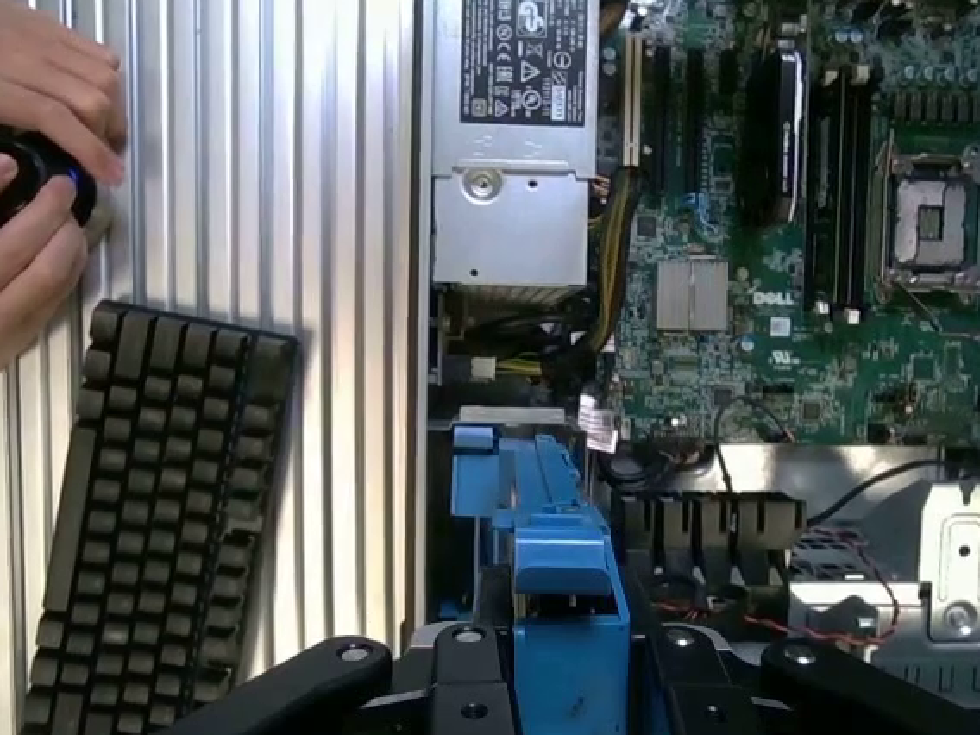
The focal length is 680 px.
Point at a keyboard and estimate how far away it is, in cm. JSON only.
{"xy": [183, 399], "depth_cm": 41.1}
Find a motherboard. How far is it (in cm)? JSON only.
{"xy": [839, 126], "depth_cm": 40.7}
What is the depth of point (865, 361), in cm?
43.7
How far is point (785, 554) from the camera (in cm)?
36.1
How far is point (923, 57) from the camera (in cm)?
42.8
